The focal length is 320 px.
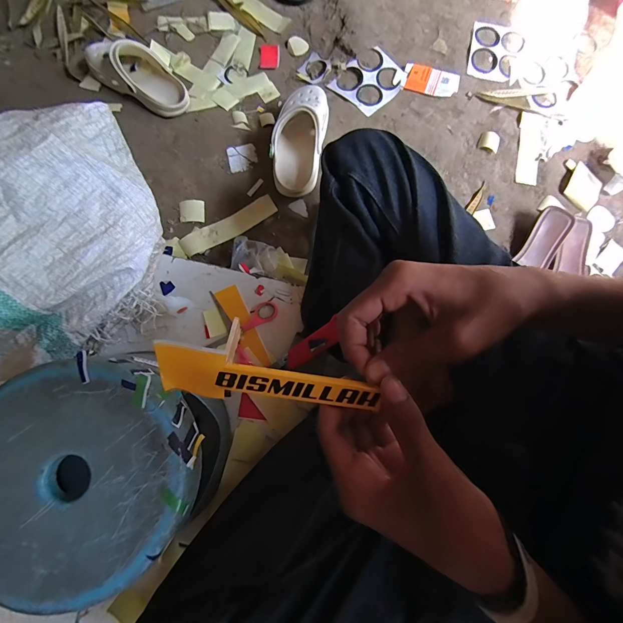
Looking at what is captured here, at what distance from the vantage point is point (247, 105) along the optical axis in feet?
2.419

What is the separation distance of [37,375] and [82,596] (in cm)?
20.6

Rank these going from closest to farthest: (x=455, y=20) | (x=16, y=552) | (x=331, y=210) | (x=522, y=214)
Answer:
(x=16, y=552)
(x=331, y=210)
(x=522, y=214)
(x=455, y=20)

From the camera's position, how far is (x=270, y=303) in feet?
1.660

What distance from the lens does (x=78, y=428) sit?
0.319m

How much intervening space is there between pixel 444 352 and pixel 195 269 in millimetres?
418

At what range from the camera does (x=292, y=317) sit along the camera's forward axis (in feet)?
1.651

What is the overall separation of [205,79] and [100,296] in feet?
2.009

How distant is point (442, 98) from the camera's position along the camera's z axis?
0.694m

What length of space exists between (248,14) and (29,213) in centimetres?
72.0

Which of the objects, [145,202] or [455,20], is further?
[455,20]

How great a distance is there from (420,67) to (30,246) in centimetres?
79.1

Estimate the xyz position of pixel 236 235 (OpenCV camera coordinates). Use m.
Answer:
(-0.150, -0.152, 0.642)

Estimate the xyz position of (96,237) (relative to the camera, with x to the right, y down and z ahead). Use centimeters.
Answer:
(-27.3, -9.4, 41.0)

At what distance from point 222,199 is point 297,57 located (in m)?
0.412

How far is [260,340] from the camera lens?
494 mm

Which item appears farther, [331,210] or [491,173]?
[491,173]

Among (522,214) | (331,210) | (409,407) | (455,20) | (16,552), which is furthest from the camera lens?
(455,20)

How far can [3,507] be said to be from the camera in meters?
0.300

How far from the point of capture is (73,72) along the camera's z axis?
72.4cm

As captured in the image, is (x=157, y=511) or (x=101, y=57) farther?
(x=101, y=57)

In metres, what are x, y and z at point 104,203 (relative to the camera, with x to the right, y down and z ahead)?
(-0.271, -0.141, 0.422)

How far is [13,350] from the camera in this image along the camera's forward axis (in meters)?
0.407
